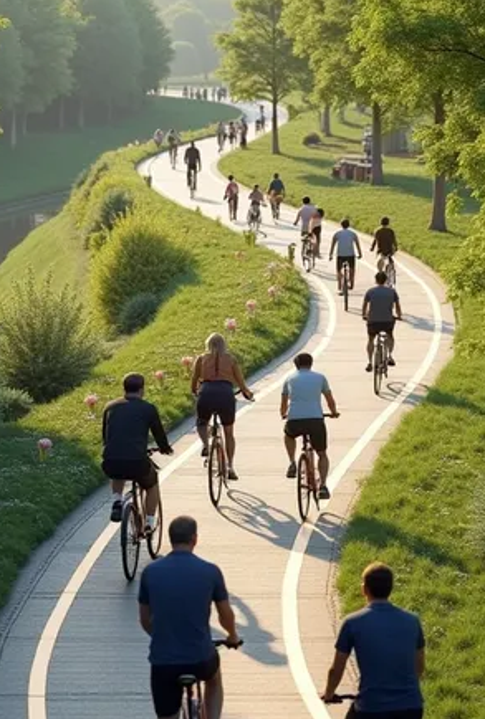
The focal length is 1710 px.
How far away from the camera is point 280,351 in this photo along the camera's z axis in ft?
104

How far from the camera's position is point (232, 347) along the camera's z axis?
30850mm

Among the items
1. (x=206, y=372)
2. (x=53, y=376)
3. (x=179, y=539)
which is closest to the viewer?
(x=179, y=539)

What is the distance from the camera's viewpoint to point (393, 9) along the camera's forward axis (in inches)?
810

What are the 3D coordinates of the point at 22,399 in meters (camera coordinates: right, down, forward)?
(-3.76, 0.68, 29.16)

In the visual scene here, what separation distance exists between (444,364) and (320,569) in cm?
1358

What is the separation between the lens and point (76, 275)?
187 ft

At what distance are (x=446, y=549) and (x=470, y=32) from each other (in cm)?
645

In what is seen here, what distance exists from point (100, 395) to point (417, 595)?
12203 millimetres

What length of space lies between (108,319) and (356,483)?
984 inches

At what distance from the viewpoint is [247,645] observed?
14.9 m

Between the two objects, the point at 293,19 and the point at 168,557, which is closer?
the point at 168,557

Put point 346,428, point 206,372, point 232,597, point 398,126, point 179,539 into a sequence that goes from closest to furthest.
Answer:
point 179,539 < point 232,597 < point 206,372 < point 346,428 < point 398,126

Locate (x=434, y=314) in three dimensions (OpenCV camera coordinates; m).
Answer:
(4.08, -0.95, 36.43)

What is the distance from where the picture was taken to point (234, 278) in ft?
138

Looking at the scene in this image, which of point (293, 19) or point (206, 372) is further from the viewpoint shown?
point (293, 19)

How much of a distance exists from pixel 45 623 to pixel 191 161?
50713 millimetres

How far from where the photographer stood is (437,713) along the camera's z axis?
42.1 feet

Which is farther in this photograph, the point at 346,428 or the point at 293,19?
the point at 293,19

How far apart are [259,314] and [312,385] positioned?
15.8 metres

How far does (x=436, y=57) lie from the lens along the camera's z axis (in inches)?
803

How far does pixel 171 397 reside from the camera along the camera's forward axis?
26.4 meters

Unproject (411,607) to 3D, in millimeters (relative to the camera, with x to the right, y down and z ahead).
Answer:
(1553, 2281, 15603)
